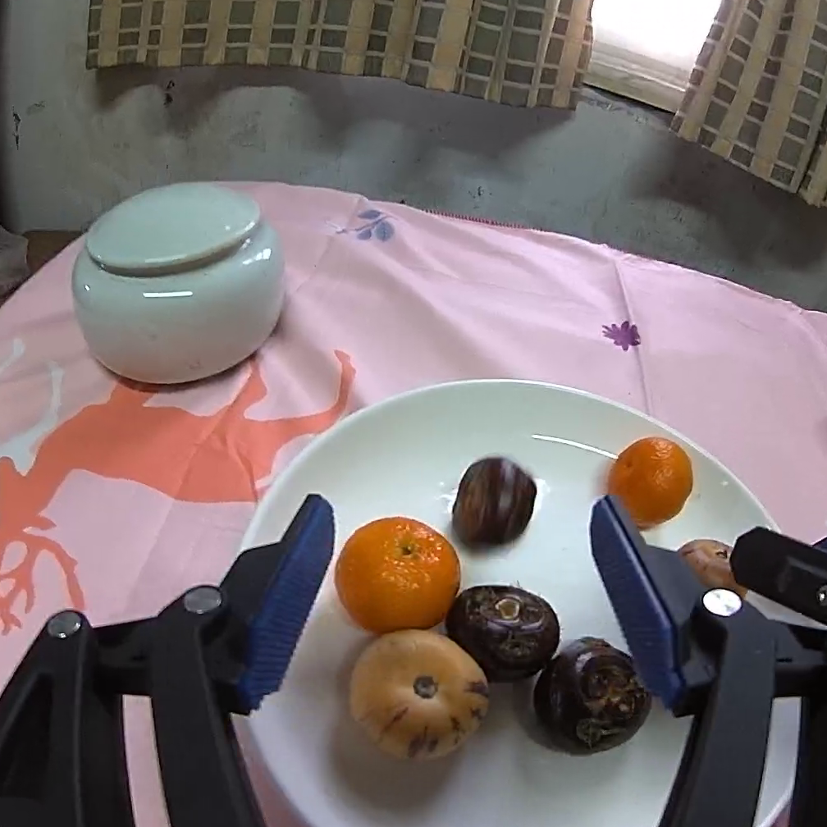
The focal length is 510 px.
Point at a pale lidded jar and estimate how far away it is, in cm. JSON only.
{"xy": [178, 299], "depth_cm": 22.6}
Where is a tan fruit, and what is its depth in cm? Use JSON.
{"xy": [418, 693], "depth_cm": 13.3}
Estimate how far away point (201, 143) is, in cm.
81.5
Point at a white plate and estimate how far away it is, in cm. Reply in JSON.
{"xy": [313, 476], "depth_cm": 20.3}
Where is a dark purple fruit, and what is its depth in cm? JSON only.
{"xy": [495, 502], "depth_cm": 19.3}
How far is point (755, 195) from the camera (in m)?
0.839
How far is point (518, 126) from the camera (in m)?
0.810
